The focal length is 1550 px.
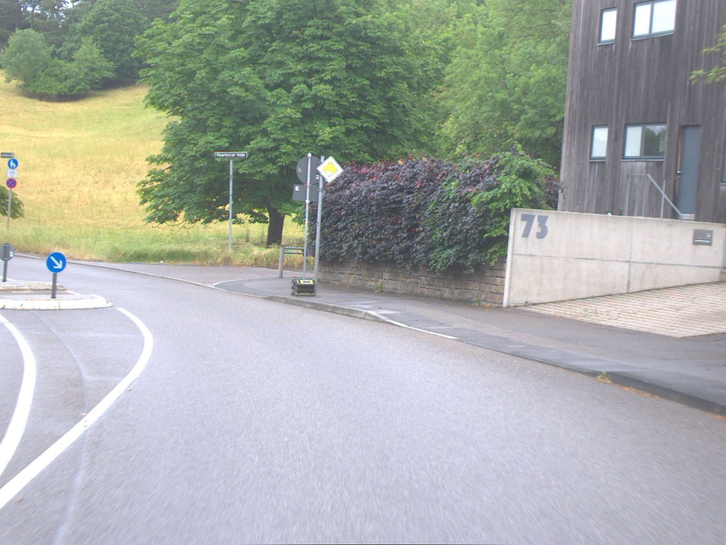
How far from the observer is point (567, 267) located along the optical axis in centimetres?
2897

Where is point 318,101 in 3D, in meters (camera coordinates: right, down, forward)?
(-1.55, -5.97, 54.67)

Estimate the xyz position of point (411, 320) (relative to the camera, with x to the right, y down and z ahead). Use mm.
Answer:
(830, 816, 26457)

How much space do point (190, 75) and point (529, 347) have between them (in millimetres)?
35773

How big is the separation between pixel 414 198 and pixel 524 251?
4934 millimetres

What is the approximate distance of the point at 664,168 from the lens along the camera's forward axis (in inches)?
1398

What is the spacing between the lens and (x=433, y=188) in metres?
33.5

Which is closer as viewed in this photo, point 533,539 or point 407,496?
point 533,539

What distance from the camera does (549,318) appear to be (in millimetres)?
26909

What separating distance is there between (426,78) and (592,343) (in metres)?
35.3

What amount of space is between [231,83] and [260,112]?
4.79 ft

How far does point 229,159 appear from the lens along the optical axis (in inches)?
2188

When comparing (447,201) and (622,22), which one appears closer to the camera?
(447,201)

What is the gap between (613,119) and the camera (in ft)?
124

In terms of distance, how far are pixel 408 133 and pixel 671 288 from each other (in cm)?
2817

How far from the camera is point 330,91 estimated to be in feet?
178

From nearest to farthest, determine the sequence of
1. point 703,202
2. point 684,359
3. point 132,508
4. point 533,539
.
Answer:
point 533,539 → point 132,508 → point 684,359 → point 703,202

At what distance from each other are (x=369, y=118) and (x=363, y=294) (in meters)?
23.0

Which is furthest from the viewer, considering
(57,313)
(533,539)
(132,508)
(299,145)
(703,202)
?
(299,145)

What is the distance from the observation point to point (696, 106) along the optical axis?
113ft

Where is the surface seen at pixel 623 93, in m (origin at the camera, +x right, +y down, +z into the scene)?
(6.29, -4.29, 37.54)

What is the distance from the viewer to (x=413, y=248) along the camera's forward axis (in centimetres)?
3319

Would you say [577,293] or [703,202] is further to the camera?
[703,202]
